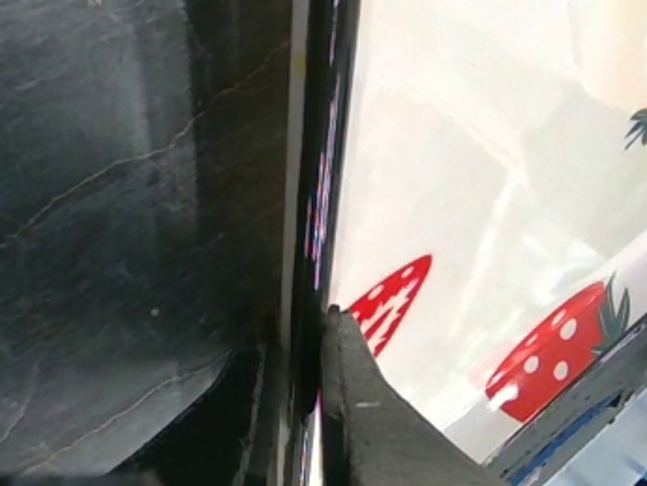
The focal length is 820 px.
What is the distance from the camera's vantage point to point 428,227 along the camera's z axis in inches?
6.64

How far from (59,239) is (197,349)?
4.4 centimetres

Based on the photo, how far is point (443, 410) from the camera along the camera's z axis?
248mm

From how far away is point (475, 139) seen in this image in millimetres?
161

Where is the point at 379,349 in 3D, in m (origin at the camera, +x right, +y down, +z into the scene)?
(0.013, 0.024, 0.187)

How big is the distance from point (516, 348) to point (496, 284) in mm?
55

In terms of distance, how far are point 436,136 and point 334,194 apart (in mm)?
32

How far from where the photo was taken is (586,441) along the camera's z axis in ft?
1.618

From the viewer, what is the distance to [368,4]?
0.114 meters

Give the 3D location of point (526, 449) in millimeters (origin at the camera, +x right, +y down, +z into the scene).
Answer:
(94, 95, 379)

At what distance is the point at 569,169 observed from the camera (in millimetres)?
206

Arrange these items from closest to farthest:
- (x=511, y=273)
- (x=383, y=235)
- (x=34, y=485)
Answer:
(x=34, y=485)
(x=383, y=235)
(x=511, y=273)

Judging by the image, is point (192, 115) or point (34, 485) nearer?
point (34, 485)

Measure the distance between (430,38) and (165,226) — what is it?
0.052 m

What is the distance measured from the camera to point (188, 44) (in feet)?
0.319

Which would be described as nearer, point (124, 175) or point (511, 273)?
point (124, 175)

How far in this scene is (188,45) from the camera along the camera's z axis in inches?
3.84

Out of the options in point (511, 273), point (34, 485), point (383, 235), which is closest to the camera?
point (34, 485)

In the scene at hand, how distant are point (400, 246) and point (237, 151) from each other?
0.191ft

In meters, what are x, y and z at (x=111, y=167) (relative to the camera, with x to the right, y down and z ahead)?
(-0.026, -0.009, 0.101)

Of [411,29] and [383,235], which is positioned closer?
[411,29]

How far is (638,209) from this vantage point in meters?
0.270

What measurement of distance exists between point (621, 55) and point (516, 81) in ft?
0.136
